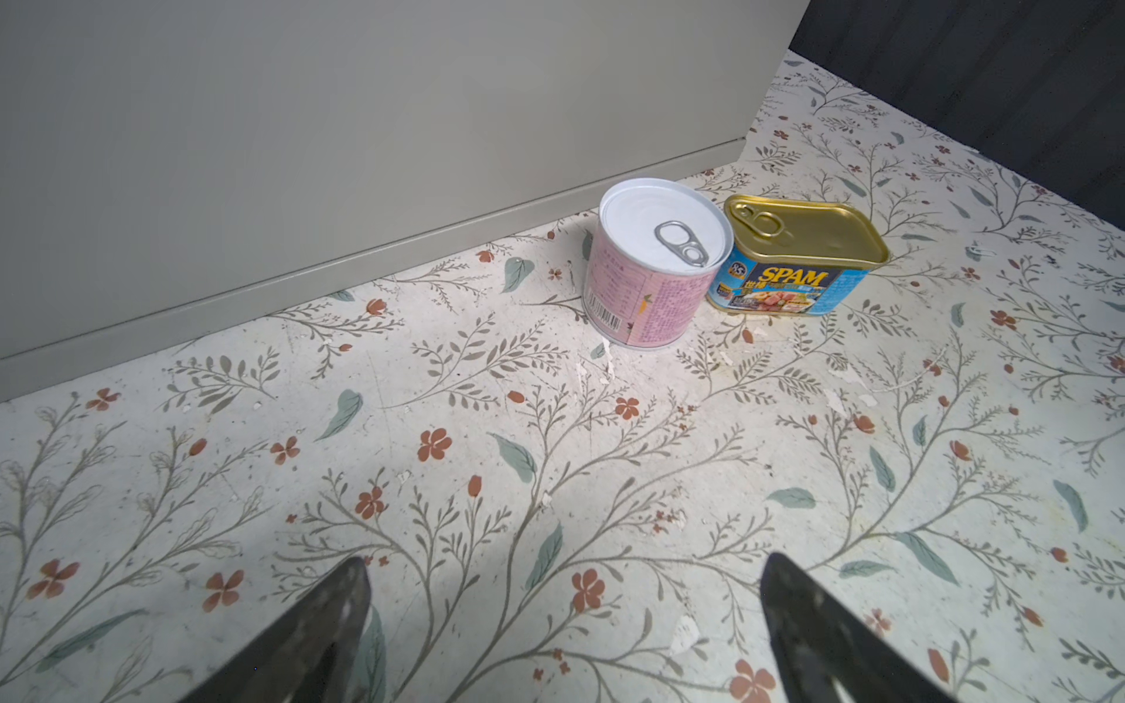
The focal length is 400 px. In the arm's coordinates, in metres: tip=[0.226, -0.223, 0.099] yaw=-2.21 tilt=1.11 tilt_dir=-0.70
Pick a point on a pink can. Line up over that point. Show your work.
Pink can: at (657, 262)
Spot straight below the gripper: (537, 618)
Offset right in the image ≈ 0.054 m
Offset up in the image ≈ 0.137 m
Image right, in the arm's axes = (cos(yaw), sin(yaw)) = (cos(-2.21), sin(-2.21)) = (-0.597, -0.803)
Image up, in the arm's axes = (-sin(yaw), cos(yaw)) = (0.803, -0.597)
Move = offset right × image right + offset up × image up = 0.054 × (-0.597, -0.803) + 0.137 × (0.803, -0.597) = (0.078, -0.125) m
Target = tip + move = (0.226, -0.223) + (0.078, -0.125) = (0.304, -0.348) m
Distance to move = √(0.078² + (-0.125)²) = 0.147 m
Lined up before the move (within 0.02 m)? 0.147 ≥ 0.02, so no
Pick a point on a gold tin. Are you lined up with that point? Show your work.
Gold tin: at (804, 256)
Spot straight below the gripper: (537, 618)
Offset right in the image ≈ 0.151 m
Offset up in the image ≈ 0.166 m
Image right, in the arm's axes = (cos(yaw), sin(yaw)) = (cos(-2.21), sin(-2.21)) = (-0.597, -0.803)
Image up, in the arm's axes = (-sin(yaw), cos(yaw)) = (0.803, -0.597)
Move = offset right × image right + offset up × image up = 0.151 × (-0.597, -0.803) + 0.166 × (0.803, -0.597) = (0.043, -0.220) m
Target = tip + move = (0.226, -0.223) + (0.043, -0.220) = (0.269, -0.443) m
Distance to move = √(0.043² + (-0.220)²) = 0.224 m
Lined up (within 0.02 m)? 0.224 ≥ 0.02, so no
